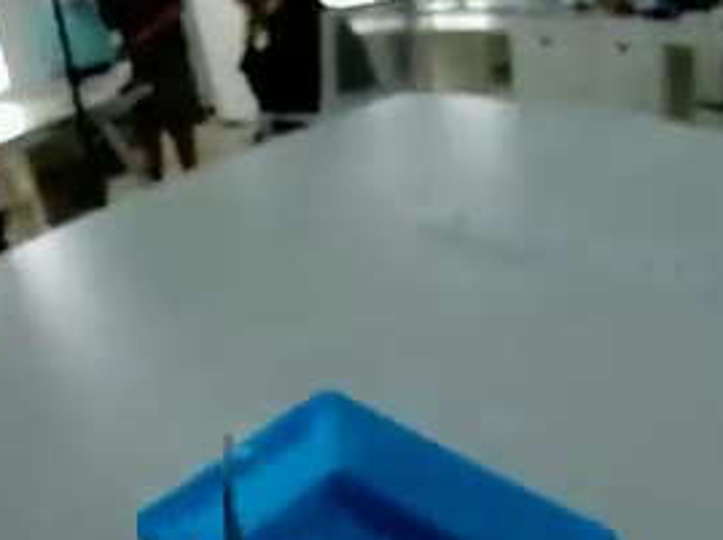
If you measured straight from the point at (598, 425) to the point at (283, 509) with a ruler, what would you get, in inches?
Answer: 7.5
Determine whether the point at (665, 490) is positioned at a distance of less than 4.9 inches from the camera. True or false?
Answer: false
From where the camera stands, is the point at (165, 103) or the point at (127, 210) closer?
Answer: point at (127, 210)
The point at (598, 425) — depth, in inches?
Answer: 12.5
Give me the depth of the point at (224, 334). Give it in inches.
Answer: 17.5
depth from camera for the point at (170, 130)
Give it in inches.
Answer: 95.9
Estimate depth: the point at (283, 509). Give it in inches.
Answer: 10.8
